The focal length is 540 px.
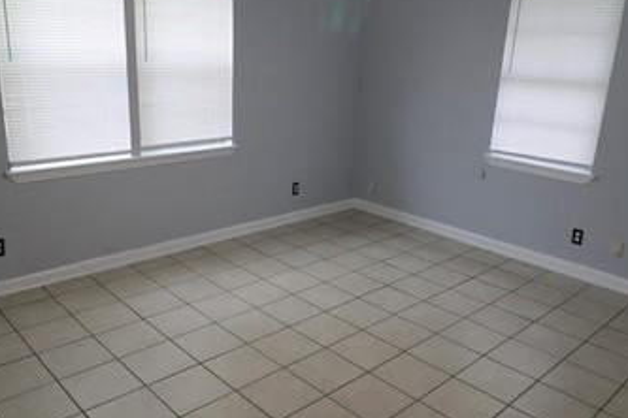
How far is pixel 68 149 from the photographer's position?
11.3 feet

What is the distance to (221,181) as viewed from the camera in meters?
4.36

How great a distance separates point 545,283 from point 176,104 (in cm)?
299

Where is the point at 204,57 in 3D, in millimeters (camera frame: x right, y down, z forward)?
(-824, -1134, 4017)

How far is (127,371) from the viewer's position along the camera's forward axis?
2699mm

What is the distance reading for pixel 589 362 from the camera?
304 centimetres

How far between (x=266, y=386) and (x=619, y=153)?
9.30 feet

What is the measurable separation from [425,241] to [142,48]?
2.75 meters

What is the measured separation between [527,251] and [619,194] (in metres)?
0.81

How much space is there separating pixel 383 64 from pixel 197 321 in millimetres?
2985

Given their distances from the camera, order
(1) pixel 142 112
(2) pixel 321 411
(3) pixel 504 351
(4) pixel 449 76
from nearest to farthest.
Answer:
(2) pixel 321 411 → (3) pixel 504 351 → (1) pixel 142 112 → (4) pixel 449 76

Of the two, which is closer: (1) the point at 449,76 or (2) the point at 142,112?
(2) the point at 142,112

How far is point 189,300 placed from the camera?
11.4 ft

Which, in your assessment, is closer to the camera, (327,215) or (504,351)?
(504,351)

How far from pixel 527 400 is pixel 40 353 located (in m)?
2.49

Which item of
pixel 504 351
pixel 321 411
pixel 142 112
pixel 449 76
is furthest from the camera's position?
pixel 449 76

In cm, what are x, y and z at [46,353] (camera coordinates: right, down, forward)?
(-142, 76, 281)

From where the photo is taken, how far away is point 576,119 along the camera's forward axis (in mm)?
3955

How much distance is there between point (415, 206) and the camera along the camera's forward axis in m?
5.04

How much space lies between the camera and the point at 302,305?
3.50m

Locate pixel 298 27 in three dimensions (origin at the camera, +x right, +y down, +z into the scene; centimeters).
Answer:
(-14, -153, 457)

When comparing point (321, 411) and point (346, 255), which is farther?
point (346, 255)

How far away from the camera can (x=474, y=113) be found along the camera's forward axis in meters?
4.46
